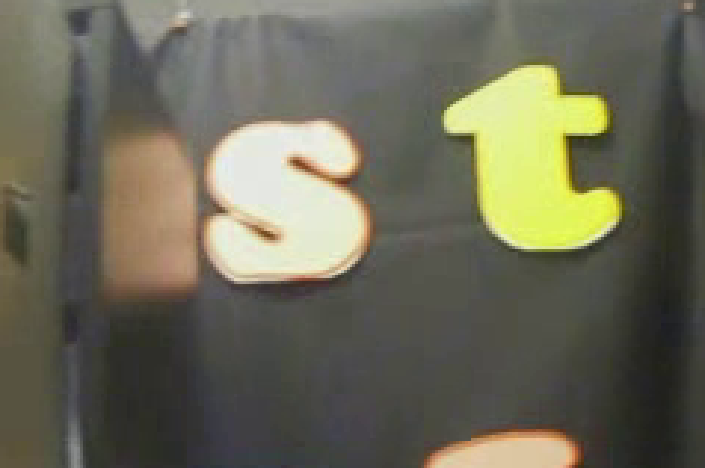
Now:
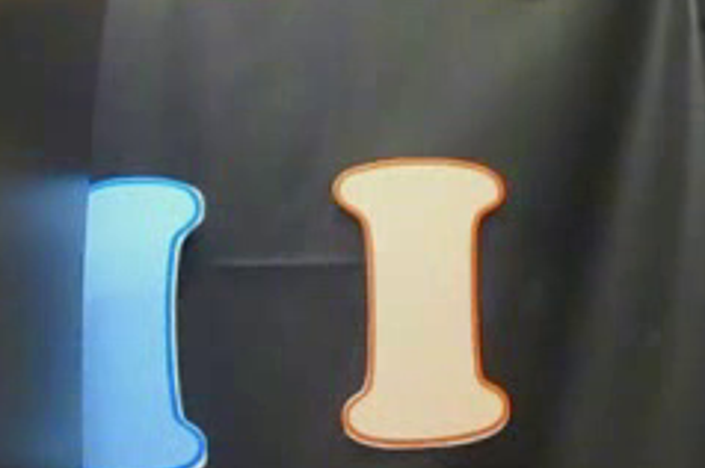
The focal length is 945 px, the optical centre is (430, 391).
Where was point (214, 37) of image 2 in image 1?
[297, 339]
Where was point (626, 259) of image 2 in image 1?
out of view
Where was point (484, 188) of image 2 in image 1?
[558, 452]
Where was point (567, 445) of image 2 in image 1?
out of view
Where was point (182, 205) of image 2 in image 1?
out of view
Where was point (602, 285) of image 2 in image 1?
out of view
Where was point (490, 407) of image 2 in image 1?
out of view
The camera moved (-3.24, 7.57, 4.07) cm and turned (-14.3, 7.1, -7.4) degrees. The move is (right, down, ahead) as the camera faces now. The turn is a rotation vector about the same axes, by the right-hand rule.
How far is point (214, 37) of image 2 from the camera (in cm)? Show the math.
Same point in image 1: (297, 339)
Lens distortion: too large to triangulate
Estimated depth ≈ 86.7 cm
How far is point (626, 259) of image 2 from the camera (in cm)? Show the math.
Same point in image 1: out of view, so can't triangulate
Estimated depth ≈ 96.1 cm
